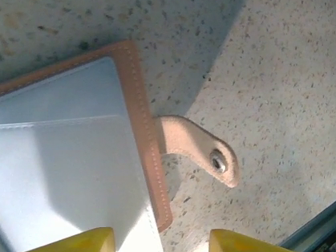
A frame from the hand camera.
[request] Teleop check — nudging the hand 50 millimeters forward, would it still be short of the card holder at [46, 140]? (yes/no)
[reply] No
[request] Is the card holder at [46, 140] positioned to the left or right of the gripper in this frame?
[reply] left
